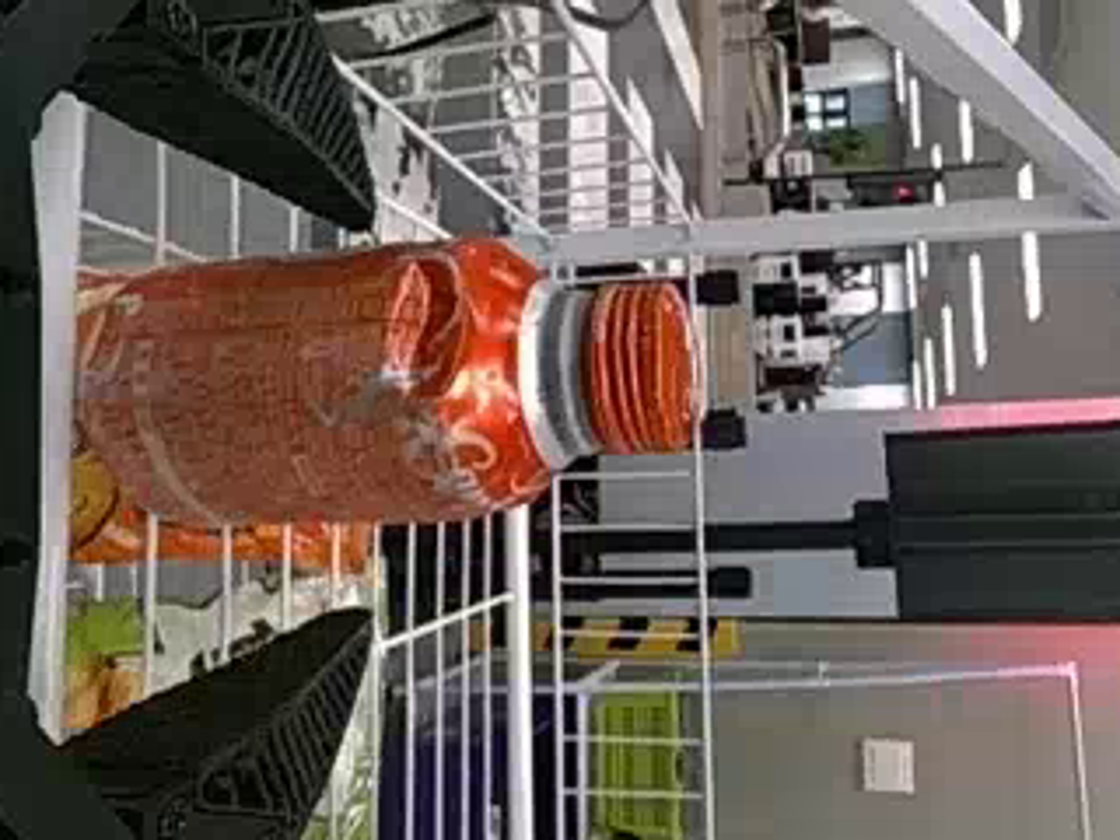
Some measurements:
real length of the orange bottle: 137 mm
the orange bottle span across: 58 mm
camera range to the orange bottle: 151 mm
